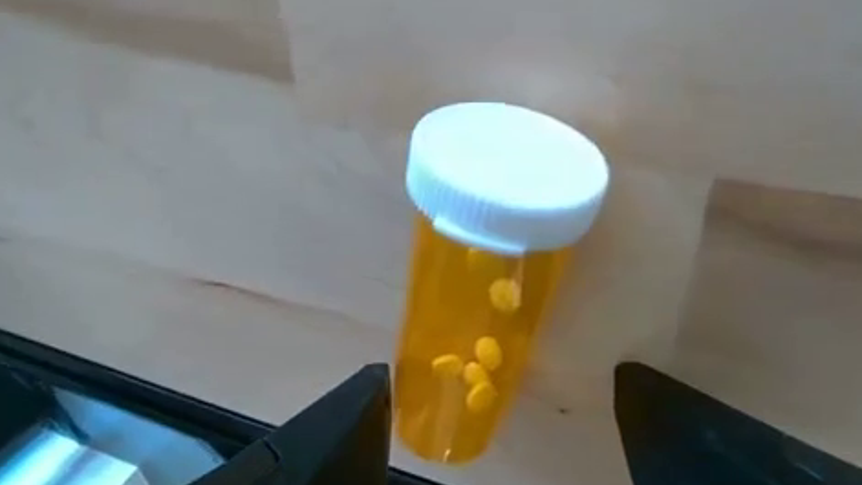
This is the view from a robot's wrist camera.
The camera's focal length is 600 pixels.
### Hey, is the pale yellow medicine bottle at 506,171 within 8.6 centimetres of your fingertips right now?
yes

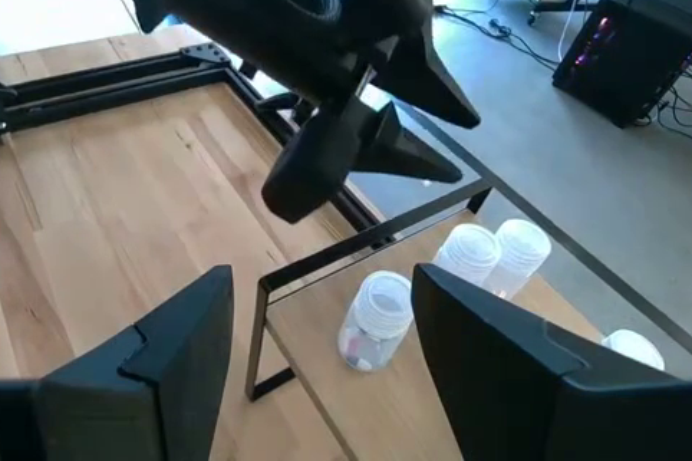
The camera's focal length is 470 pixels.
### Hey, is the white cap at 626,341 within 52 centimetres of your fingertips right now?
yes

